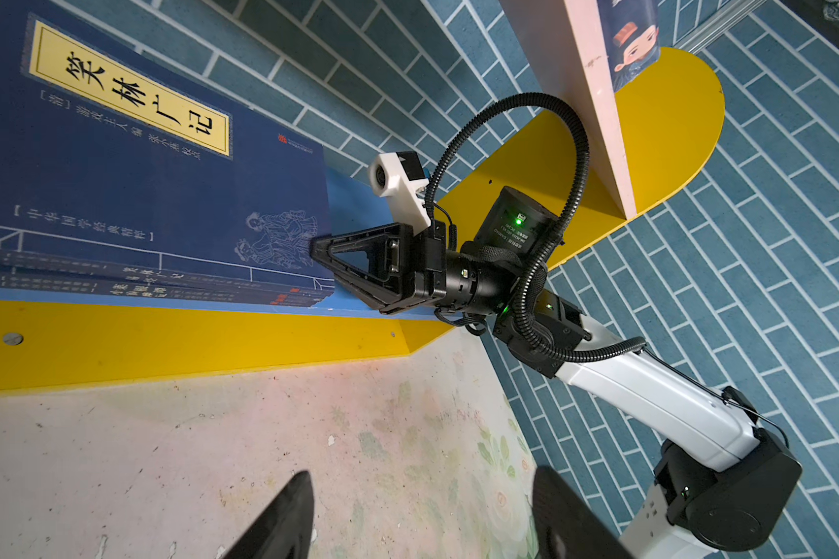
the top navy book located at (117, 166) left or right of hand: Left
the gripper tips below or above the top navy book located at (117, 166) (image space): Below
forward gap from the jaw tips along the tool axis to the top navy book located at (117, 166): 129 millimetres
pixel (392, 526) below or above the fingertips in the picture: Below
